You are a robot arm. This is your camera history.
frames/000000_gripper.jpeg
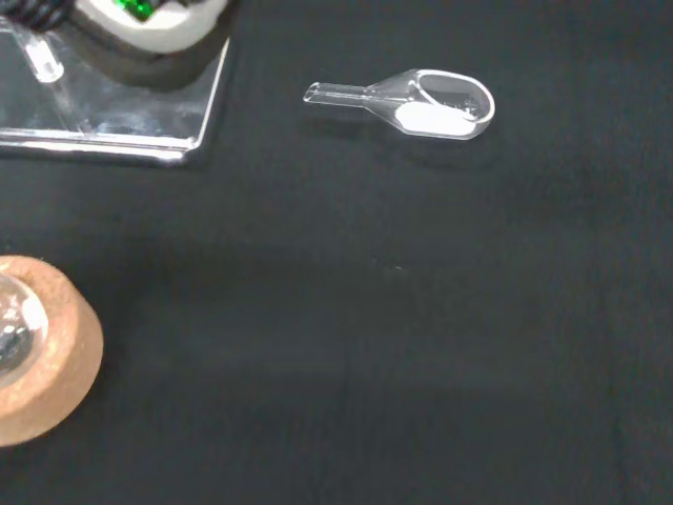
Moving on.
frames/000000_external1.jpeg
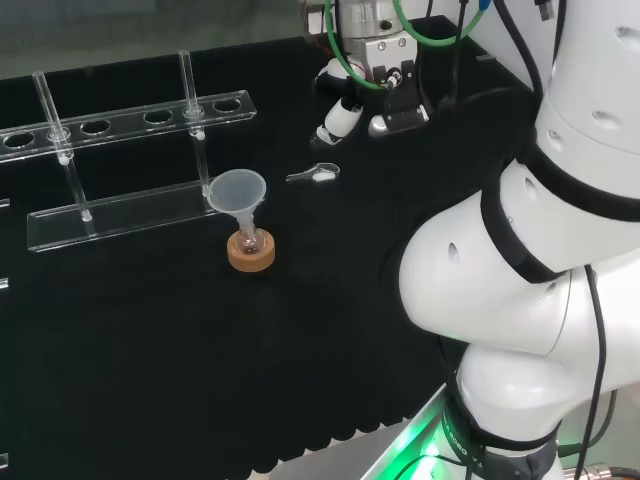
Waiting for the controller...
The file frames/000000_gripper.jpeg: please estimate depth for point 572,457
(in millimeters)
272 mm, roughly.

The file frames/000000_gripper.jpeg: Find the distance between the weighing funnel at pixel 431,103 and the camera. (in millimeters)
Roughly 358 mm from the viewpoint.

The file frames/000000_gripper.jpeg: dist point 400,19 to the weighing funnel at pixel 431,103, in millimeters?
88 mm or so.

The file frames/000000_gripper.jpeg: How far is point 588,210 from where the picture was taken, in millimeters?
I'd say 336 mm.

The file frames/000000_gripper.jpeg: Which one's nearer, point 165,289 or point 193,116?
Point 165,289 is in front.

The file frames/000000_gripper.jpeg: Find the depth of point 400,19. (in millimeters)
Maybe 414 mm.

